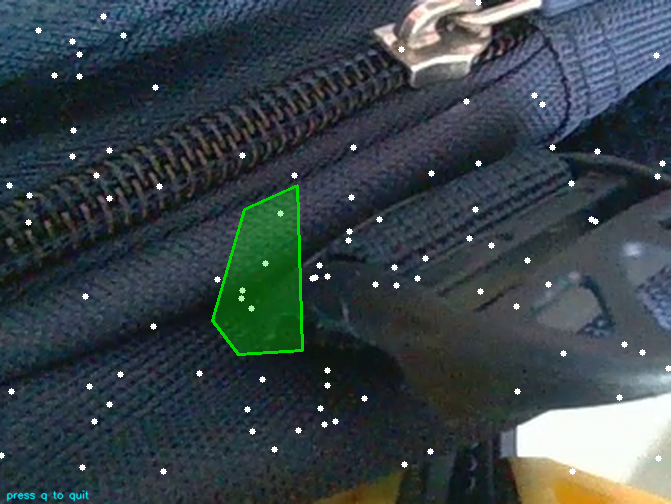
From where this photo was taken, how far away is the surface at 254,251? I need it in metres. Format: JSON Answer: {"answer_m": 0.077}
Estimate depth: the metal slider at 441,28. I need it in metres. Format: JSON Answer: {"answer_m": 0.083}
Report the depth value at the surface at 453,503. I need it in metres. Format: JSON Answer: {"answer_m": 0.091}
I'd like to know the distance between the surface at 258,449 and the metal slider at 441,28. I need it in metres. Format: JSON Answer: {"answer_m": 0.047}
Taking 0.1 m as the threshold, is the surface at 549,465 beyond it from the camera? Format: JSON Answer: {"answer": false}
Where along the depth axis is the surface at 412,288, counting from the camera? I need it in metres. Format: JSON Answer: {"answer_m": 0.066}
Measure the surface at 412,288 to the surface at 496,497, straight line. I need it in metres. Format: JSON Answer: {"answer_m": 0.034}
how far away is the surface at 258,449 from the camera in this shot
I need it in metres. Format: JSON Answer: {"answer_m": 0.072}
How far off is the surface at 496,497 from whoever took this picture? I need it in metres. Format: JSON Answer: {"answer_m": 0.087}
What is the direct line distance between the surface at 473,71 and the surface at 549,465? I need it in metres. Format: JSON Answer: {"answer_m": 0.044}
